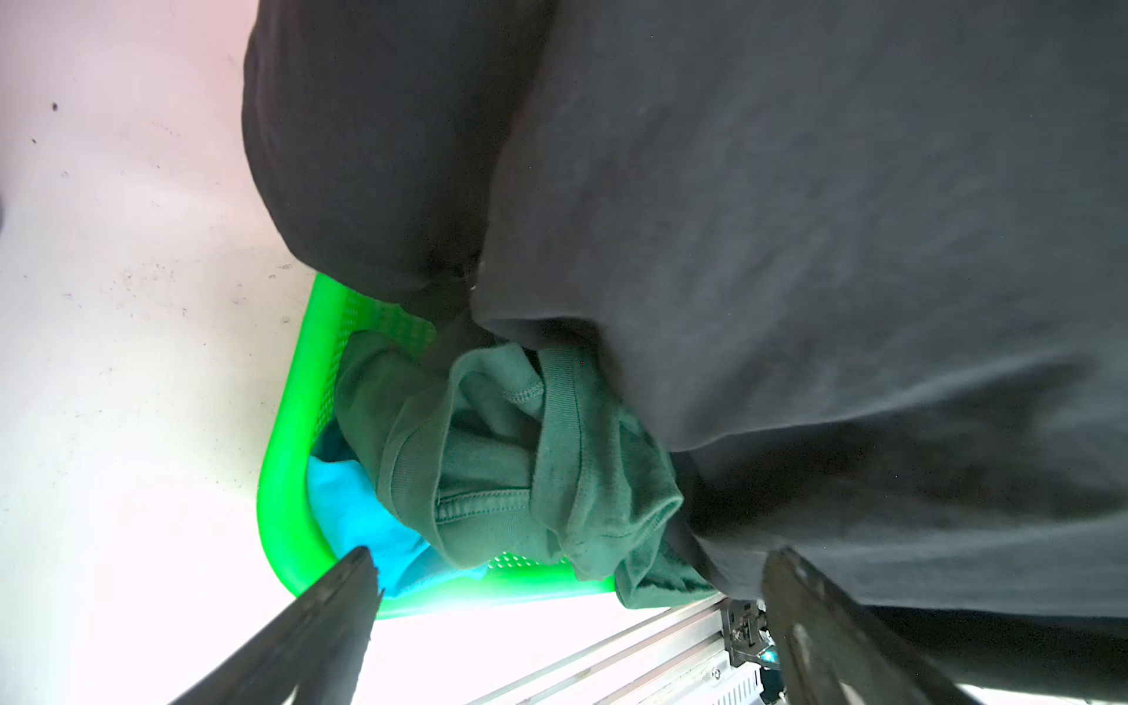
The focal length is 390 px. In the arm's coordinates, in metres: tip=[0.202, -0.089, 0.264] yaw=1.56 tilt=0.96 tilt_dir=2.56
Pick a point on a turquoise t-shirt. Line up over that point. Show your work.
Turquoise t-shirt: pixel (361, 513)
Spot straight below the gripper: (424, 525)
Gap right in the image: about -0.015 m
Gap up in the image: about 0.002 m
Image right, in the arm's axes = (cos(yaw), sin(yaw)) = (cos(1.56), sin(1.56)) = (0.011, 1.000)
Image up, in the arm's axes = (-sin(yaw), cos(yaw)) = (-1.000, 0.011)
Move = gap right * image right + gap up * image up = -0.015 * (0.011, 1.000) + 0.002 * (-1.000, 0.011) = (-0.002, -0.015) m
New position = tip + move = (0.202, -0.089) + (-0.002, -0.015) = (0.200, -0.104) m
Distance to move = sqrt((-0.002)^2 + (-0.015)^2) = 0.015 m
Already lined up (within 0.02 m)? 0.015 < 0.02, so yes
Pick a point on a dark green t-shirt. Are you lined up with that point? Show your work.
Dark green t-shirt: pixel (519, 457)
Spot straight below the gripper: (424, 525)
Gap right in the image: about 0.038 m
Gap up in the image: about 0.027 m
Image right, in the arm's axes = (cos(yaw), sin(yaw)) = (cos(1.56), sin(1.56)) = (0.011, 1.000)
Image up, in the arm's axes = (-sin(yaw), cos(yaw)) = (-1.000, 0.011)
Move = gap right * image right + gap up * image up = 0.038 * (0.011, 1.000) + 0.027 * (-1.000, 0.011) = (-0.027, 0.038) m
New position = tip + move = (0.202, -0.089) + (-0.027, 0.038) = (0.175, -0.051) m
Distance to move = sqrt((-0.027)^2 + 0.038^2) = 0.047 m
Lined up (within 0.02 m)? 0.047 >= 0.02, so no
